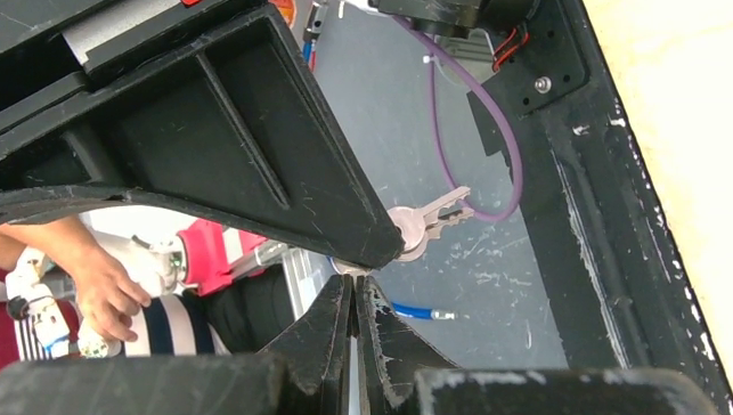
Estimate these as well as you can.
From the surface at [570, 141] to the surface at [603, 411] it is 16 inches.
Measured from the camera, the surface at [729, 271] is 13 inches away.
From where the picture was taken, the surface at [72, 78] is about 5 inches away.
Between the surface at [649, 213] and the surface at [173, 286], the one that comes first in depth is the surface at [649, 213].
